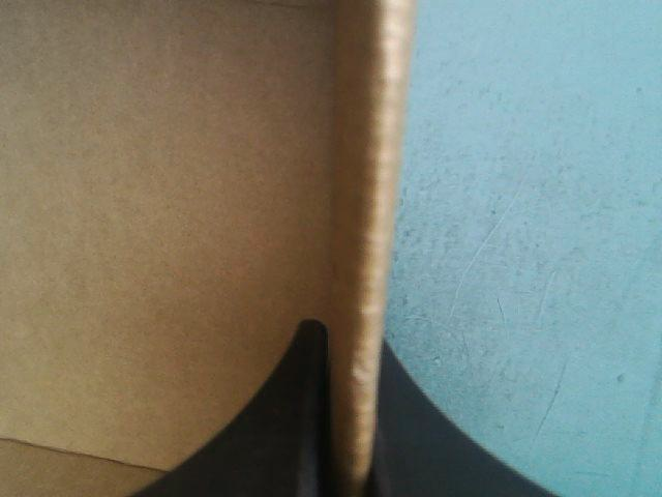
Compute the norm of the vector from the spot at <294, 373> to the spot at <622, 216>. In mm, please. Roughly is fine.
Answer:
~278 millimeters.
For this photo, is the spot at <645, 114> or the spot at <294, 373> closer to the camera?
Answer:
The spot at <294, 373>.
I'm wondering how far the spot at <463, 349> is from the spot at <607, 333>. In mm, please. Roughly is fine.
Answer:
~83 millimeters.
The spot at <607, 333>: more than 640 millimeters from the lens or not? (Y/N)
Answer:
N.
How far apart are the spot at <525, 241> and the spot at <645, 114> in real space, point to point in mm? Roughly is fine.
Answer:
~108 millimeters.
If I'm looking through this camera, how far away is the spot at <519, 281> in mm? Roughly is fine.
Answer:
~300 millimeters.
